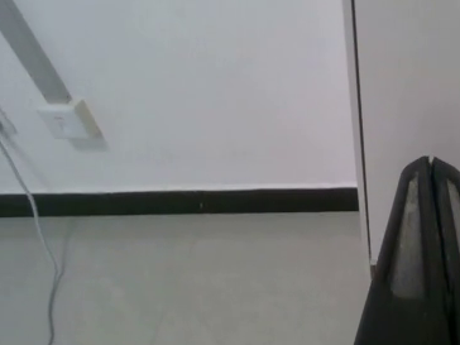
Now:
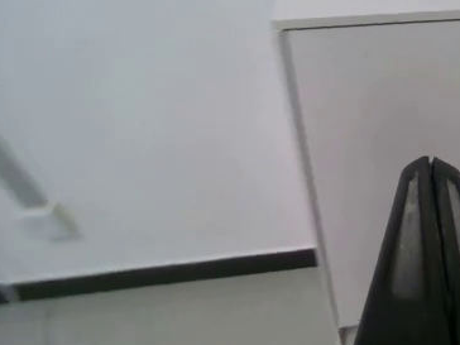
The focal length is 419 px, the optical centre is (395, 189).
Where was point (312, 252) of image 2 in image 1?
[355, 192]
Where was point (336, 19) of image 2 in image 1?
out of view
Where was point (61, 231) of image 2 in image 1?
[82, 133]
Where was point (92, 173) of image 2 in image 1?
[117, 65]
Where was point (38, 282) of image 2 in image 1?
[61, 196]
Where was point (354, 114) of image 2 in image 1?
out of view
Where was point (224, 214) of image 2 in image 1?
[255, 133]
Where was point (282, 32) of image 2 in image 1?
out of view
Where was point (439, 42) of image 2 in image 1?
out of view
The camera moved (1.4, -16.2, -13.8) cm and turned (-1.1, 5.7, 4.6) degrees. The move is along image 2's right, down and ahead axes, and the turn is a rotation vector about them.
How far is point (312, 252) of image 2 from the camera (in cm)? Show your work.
Same point in image 1: (355, 192)
Lens distortion: small
With the camera's turn undone = (355, 192) rotated by (1.1, -5.7, -4.6) degrees = (312, 189)
Parallax in y = 189 - 252 = -63 px
Pixels from centre = 189 - 189 = 0 px
Depth = (focal length × move down - pixels from centre × move ahead) / parallax = (419 × (-16.2) - 0 × (-13.8)) / (-63) = (-6787.8 - 0) / (-63) = -6787.8 / (-63) = 107.7 cm
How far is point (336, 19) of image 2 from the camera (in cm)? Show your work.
Same point in image 1: out of view, so can't triangulate
Estimated depth ≈ 42.2 cm
